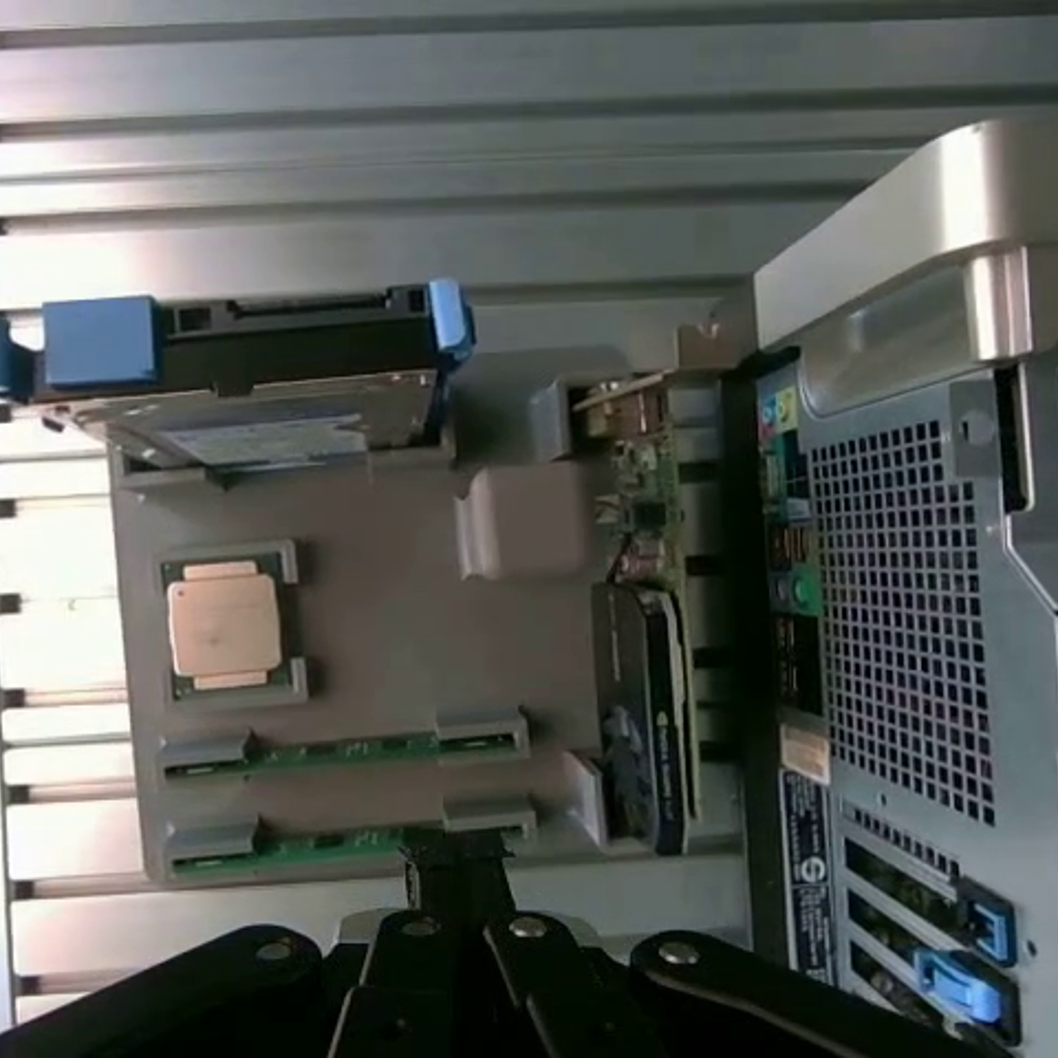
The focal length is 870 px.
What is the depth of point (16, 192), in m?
0.368
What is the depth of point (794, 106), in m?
0.379
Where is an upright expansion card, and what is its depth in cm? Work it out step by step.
Location: (644, 662)
Edges: (635, 584), (651, 845)
Size in pixels = √((651 − 635)² + (845 − 584)²) = 261 px
Physical size ≈ 9.0 cm
Depth = focal length × physical size / size in pixels = 870 × 9.0 / 261 = 30.0 cm
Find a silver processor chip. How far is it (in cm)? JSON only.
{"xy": [232, 624], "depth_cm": 34.3}
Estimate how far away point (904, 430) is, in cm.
25.7
